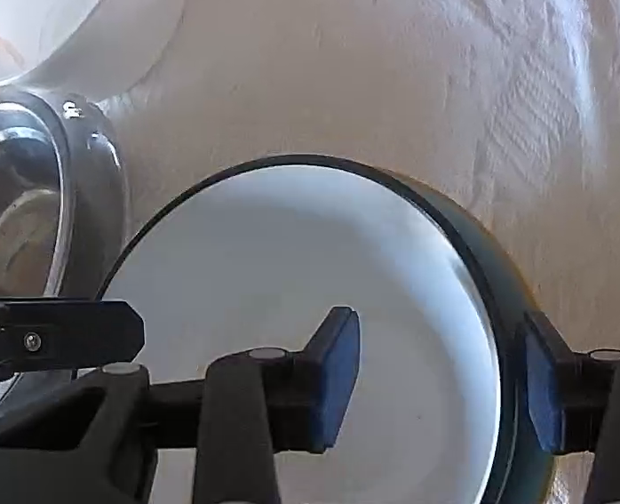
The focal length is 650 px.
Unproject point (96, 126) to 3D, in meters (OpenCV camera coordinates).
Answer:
(-0.110, -0.060, 0.324)

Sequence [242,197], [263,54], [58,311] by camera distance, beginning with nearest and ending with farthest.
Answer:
1. [242,197]
2. [58,311]
3. [263,54]

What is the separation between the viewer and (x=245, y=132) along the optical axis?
31.8 cm

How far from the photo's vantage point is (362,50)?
0.997 ft

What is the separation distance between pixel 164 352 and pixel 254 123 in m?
0.16

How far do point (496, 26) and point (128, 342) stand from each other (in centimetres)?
20.3

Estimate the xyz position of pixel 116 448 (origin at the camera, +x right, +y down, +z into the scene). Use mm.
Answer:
(-24, 24, 75)

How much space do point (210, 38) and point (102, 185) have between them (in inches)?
4.34

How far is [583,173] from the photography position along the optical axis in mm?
241

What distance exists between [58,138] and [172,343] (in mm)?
149

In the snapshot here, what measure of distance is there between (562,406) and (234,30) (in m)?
0.30

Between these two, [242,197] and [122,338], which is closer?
[242,197]

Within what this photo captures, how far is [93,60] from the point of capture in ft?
1.04

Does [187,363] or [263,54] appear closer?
[187,363]

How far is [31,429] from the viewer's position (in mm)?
78

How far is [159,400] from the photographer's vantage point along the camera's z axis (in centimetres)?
8.9

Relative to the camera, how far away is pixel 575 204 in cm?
23.9

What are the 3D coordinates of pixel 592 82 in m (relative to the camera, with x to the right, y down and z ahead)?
(0.115, -0.069, 0.250)

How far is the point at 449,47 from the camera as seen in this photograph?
285 mm

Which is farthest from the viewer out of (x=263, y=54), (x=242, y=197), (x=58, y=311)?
(x=263, y=54)

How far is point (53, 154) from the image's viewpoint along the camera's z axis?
0.31 metres

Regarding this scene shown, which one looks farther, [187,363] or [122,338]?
[122,338]
